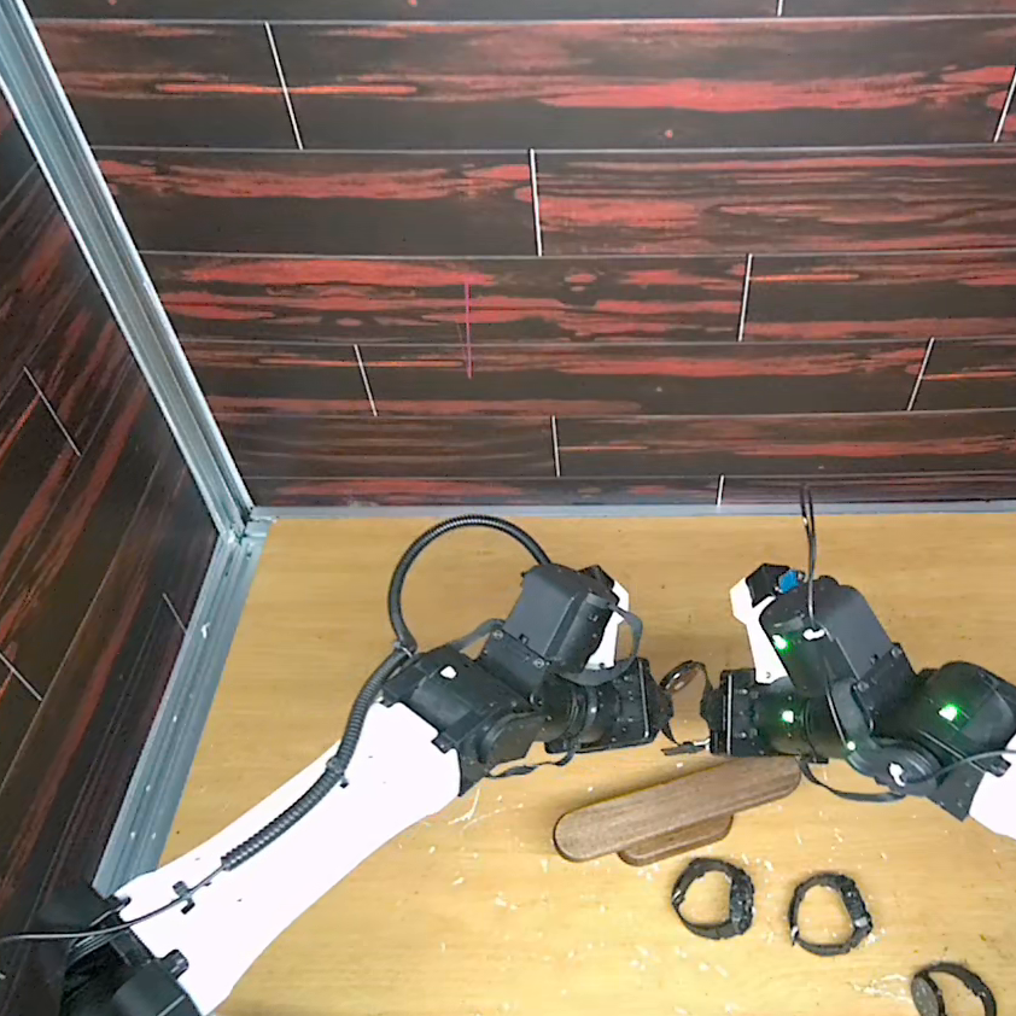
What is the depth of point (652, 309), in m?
0.995
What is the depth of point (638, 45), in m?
0.786
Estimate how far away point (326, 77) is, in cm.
81.8
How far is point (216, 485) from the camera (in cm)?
119.6
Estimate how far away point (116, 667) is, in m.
0.978
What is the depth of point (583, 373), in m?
1.060
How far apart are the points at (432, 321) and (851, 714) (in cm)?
68.9
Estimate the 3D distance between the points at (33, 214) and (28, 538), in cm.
31.2
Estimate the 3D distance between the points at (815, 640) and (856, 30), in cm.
58.0
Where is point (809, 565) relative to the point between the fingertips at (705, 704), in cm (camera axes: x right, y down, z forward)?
6.9, -11.6, -9.2
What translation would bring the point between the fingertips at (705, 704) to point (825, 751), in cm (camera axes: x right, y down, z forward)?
6.5, 1.2, -16.2
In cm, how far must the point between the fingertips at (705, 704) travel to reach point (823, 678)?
20.7
